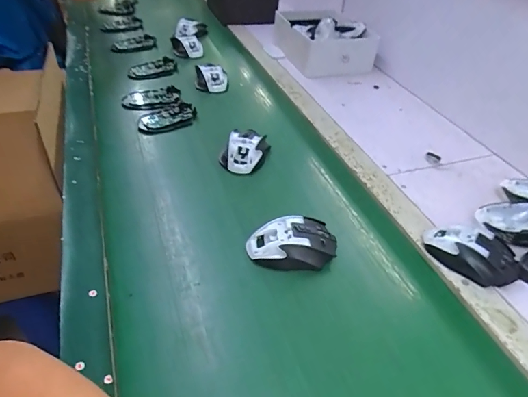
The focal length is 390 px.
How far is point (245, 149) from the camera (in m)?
0.647
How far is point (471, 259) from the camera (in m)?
0.498
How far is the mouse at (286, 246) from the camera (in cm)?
50.9
